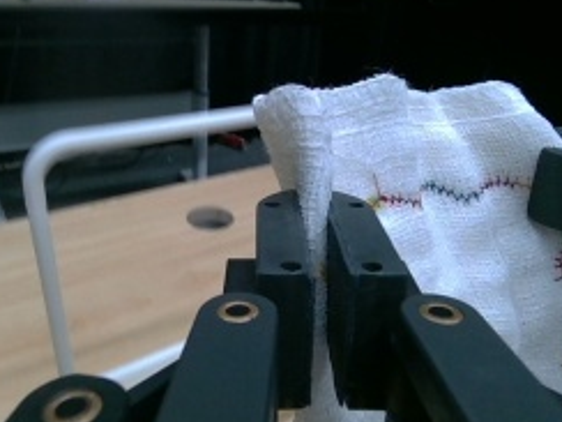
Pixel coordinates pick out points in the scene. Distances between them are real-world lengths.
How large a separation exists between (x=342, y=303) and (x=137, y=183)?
2.00 m

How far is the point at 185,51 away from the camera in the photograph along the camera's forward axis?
6.961 feet

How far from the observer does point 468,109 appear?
15.3cm

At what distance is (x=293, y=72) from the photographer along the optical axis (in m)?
2.55

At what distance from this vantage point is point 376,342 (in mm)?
78

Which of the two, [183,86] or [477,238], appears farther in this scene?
[183,86]

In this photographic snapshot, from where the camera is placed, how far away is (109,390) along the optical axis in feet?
0.19

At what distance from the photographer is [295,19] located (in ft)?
4.40

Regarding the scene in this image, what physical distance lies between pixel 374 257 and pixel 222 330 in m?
0.03

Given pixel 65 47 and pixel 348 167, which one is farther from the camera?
pixel 65 47

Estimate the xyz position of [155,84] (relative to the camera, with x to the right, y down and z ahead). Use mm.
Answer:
(-530, -534, 2081)

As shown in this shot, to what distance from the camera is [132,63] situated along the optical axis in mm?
1990

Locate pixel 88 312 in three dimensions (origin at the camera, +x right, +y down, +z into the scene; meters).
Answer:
(-0.150, 0.079, 0.383)

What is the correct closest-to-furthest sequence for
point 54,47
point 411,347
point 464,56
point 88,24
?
point 411,347, point 88,24, point 464,56, point 54,47

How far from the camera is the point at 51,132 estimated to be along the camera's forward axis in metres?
1.64

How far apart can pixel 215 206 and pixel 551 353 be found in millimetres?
435

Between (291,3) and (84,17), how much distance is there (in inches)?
24.19

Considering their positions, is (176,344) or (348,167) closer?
(348,167)

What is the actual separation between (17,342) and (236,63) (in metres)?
2.13

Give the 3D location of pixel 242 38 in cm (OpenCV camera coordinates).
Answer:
(-17.7, -79.7, 229.1)

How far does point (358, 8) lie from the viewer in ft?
4.69

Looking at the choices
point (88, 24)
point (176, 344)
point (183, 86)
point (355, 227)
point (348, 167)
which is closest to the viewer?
point (355, 227)

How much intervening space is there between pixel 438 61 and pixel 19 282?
1357 millimetres
